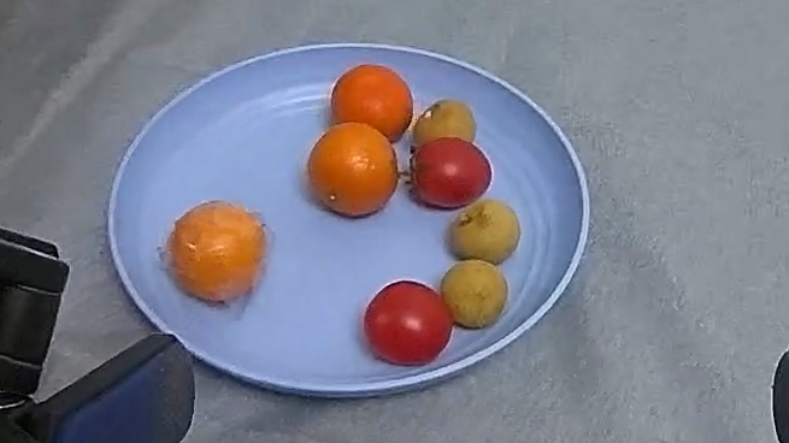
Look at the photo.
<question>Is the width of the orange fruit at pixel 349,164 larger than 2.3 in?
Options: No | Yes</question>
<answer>No</answer>
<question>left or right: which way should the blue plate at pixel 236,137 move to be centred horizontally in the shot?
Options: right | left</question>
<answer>right</answer>
